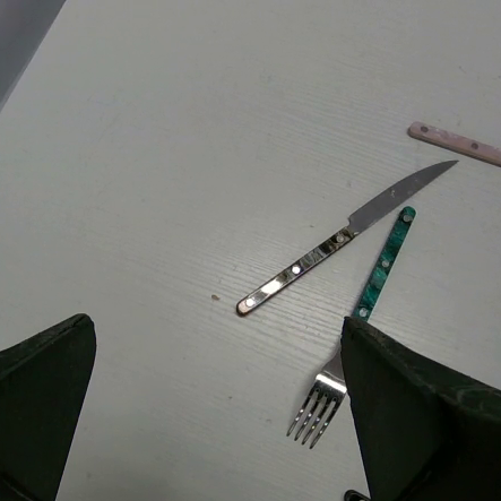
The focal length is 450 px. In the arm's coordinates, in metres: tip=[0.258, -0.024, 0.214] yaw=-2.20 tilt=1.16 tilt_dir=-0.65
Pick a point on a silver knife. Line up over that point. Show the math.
Silver knife: at (385, 203)
Going straight down, the gripper lands at: (218, 369)
Gap right in the picture ≈ 0.141 m
Gap up in the picture ≈ 0.140 m
Picture right, in the arm's axes = (cos(yaw), sin(yaw)) = (cos(-2.20), sin(-2.20)) = (-0.589, -0.808)
Picture up, in the arm's axes = (-sin(yaw), cos(yaw)) = (0.808, -0.589)
Move = gap right × picture right + gap up × picture up = 0.141 × (-0.589, -0.808) + 0.140 × (0.808, -0.589) = (0.030, -0.196) m
Goal = tip + move = (0.258, -0.024) + (0.030, -0.196) = (0.288, -0.220) m
Distance to move = √(0.030² + (-0.196)²) = 0.198 m
Lined up already (within 0.02 m)? 0.198 ≥ 0.02, so no
